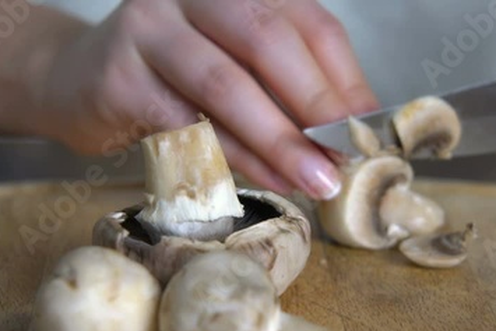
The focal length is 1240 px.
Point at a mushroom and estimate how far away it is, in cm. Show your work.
Position in the image: (204, 211)
Edge pixels: (104, 217), (308, 242)
Size in the image = sqrt((308 - 104)^2 + (242 - 217)^2) = 206 px
Real size: about 6.5 cm
Depth = focal length * real size / size in the image = 1240 * 6.5 / 206 = 39.1 cm
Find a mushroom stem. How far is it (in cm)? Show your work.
Position in the image: (187, 185)
Edge pixels: (178, 130), (199, 239)
Size in the image = sqrt((199 - 178)^2 + (239 - 130)^2) = 111 px
Real size: about 3.5 cm
Depth = focal length * real size / size in the image = 1240 * 3.5 / 111 = 39.1 cm
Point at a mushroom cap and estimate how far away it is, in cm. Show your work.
Position in the image: (249, 236)
Edge pixels: (92, 242), (308, 236)
Size in the image = sqrt((308 - 92)^2 + (242 - 236)^2) = 216 px
Real size: about 6.8 cm
Depth = focal length * real size / size in the image = 1240 * 6.8 / 216 = 39.0 cm
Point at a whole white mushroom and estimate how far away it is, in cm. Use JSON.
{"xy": [97, 310], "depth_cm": 35.0}
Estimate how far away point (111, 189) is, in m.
0.55
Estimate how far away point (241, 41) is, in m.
0.47
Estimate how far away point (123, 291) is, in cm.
35.5
